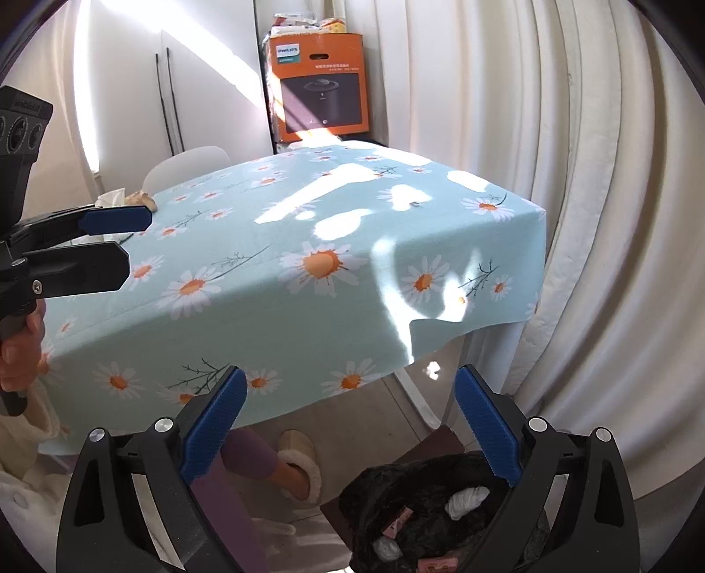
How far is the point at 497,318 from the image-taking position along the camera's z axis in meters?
0.336

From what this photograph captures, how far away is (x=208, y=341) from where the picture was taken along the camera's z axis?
0.191m

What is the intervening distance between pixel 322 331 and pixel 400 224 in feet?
0.383

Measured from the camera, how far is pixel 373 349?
0.895 feet

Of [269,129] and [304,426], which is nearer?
[304,426]

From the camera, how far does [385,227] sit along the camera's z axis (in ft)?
0.764

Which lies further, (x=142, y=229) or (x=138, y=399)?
(x=138, y=399)

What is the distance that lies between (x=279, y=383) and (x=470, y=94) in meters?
0.820

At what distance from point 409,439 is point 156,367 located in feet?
2.512

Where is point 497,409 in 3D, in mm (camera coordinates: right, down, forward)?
(51, 39, 75)

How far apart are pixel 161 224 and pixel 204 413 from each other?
14.87 inches

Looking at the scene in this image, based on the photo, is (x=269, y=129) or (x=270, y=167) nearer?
(x=270, y=167)

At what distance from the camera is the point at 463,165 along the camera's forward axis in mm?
715

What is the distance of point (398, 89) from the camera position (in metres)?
0.869

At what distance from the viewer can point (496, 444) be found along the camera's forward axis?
0.226ft

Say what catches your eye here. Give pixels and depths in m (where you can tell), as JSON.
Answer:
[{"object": "black bag", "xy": [441, 516]}, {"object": "white chair", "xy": [185, 165], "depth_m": 0.856}, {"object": "brownish scrap", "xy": [143, 201]}]

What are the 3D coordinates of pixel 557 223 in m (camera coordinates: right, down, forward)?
(0.519, -0.176, 0.501)

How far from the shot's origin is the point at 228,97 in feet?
3.270
